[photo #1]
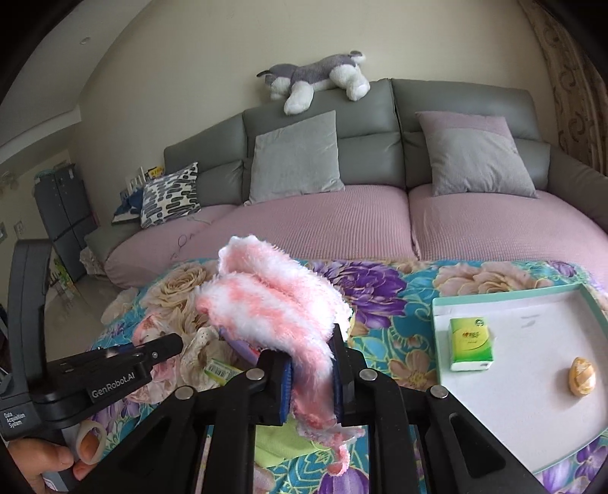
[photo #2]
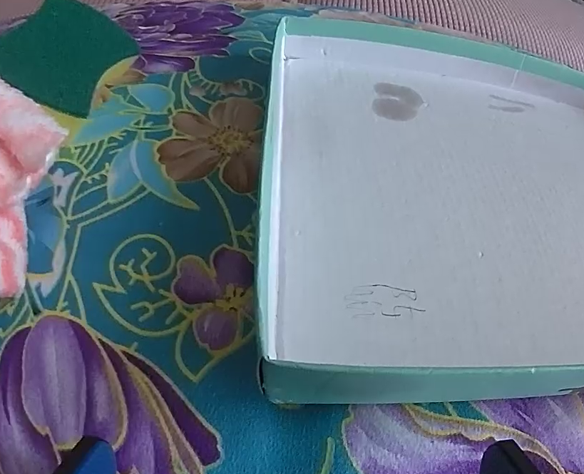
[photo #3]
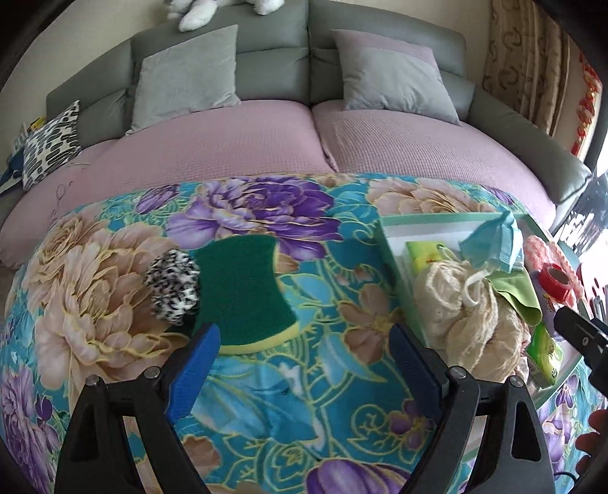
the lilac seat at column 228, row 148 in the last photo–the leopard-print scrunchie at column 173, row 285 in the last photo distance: 32 centimeters
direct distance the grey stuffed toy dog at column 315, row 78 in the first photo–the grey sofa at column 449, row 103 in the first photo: 63 centimeters
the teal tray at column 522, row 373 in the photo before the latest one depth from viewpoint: 11 centimeters
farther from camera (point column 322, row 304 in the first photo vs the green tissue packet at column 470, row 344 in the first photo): The green tissue packet at column 470, row 344 in the first photo
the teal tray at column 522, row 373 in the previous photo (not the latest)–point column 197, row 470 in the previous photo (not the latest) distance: 10 centimeters
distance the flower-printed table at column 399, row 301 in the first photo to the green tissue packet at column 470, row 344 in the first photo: 13 centimeters
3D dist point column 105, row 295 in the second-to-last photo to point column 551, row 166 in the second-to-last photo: 24 centimeters
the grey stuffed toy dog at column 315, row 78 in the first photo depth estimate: 85 centimeters
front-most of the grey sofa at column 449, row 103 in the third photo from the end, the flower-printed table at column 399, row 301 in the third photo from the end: The flower-printed table
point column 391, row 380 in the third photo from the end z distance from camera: 7 centimeters
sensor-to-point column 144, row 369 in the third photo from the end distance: 10 centimeters
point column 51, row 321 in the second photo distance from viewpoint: 14 centimeters
